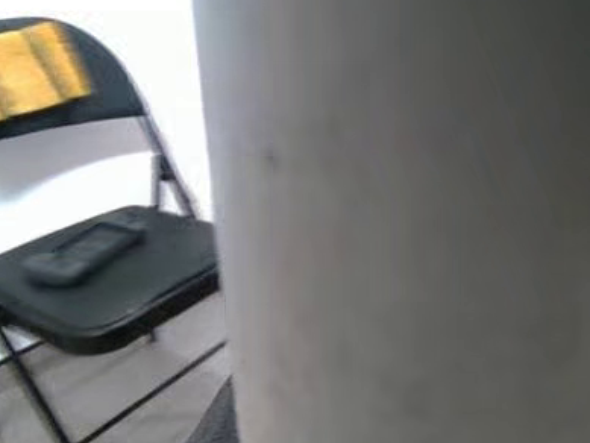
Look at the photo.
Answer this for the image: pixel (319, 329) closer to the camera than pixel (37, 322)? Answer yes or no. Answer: Yes
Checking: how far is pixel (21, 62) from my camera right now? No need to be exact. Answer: Roughly 39 inches
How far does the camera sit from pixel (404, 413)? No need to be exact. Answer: Roughly 2 inches
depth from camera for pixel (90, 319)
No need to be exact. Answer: Roughly 33 inches
